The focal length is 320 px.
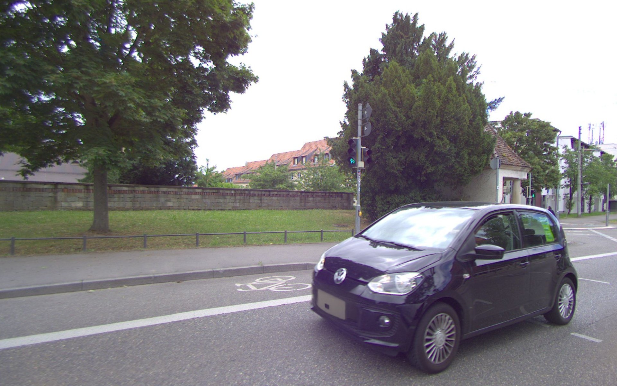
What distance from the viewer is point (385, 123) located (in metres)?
12.6

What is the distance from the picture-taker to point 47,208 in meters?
12.4

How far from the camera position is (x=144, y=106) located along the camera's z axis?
23.0 feet

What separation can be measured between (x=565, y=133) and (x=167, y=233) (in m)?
57.3

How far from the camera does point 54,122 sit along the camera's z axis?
8.31 metres

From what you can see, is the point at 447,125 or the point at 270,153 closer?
the point at 447,125

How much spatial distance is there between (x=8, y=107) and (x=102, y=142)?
4824mm

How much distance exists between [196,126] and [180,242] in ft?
15.0

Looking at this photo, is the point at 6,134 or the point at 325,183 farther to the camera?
the point at 325,183

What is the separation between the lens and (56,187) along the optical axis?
46.6 ft

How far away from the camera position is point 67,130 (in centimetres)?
839

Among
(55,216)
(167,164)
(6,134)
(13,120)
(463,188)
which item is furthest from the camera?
(167,164)

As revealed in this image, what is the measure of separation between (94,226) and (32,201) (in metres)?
7.69

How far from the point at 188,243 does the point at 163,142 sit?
3.20 metres

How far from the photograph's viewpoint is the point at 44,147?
27.7ft

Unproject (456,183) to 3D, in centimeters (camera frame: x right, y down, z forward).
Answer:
(723, -54, 1566)

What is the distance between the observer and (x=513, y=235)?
405cm

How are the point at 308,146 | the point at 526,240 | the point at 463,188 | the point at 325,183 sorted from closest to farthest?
the point at 526,240
the point at 463,188
the point at 325,183
the point at 308,146

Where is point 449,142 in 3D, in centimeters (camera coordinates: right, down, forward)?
(541, -196, 1236)

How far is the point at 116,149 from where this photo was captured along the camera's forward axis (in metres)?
7.25

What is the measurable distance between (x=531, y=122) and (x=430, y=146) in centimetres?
2238

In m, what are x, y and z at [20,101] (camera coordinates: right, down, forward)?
(-7.05, -2.19, 7.68)

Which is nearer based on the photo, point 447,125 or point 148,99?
point 148,99
